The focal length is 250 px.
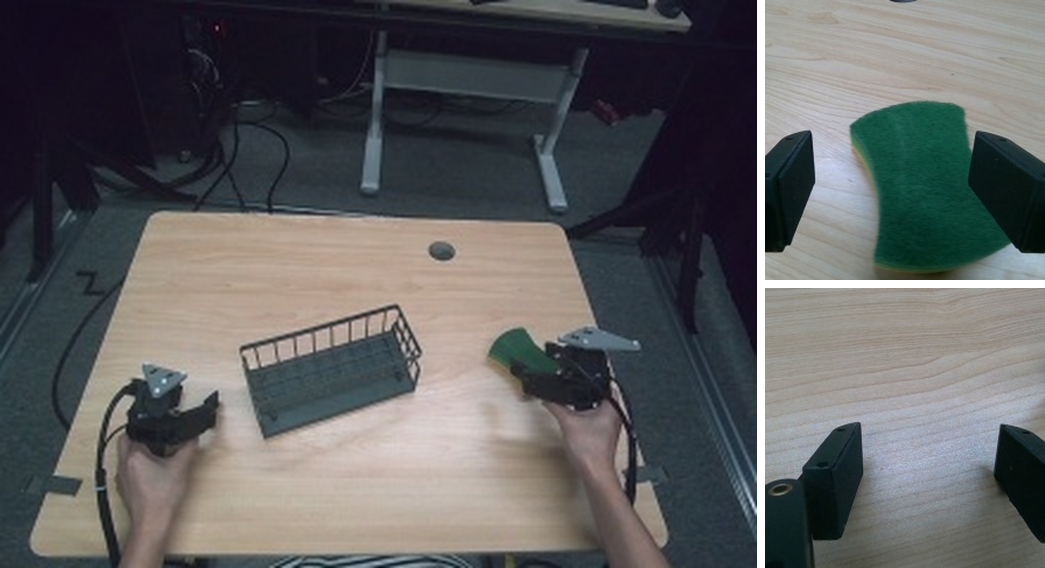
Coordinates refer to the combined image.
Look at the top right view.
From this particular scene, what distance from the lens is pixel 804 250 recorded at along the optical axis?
0.464 feet

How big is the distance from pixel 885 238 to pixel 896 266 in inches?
0.55

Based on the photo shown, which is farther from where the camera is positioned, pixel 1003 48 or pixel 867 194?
pixel 1003 48

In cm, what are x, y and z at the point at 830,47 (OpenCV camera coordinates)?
(-7.6, -9.5, 25.1)

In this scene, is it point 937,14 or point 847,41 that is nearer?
point 847,41

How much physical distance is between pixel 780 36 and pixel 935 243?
0.26 meters

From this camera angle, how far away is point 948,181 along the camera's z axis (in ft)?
0.47

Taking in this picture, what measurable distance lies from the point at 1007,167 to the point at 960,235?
2.33 inches

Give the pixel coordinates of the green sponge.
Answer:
[923,193]

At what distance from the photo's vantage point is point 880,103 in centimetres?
21.2

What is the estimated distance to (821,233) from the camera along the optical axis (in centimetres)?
14.8

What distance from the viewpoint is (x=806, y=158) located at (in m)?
0.09

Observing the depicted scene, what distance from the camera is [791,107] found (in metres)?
0.20

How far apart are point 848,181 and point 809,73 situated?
0.390 feet

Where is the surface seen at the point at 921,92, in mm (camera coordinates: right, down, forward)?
(14, -41, 222)

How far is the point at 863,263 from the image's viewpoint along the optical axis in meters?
0.14

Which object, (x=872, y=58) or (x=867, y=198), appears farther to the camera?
(x=872, y=58)

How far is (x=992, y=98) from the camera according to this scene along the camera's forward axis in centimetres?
22.3
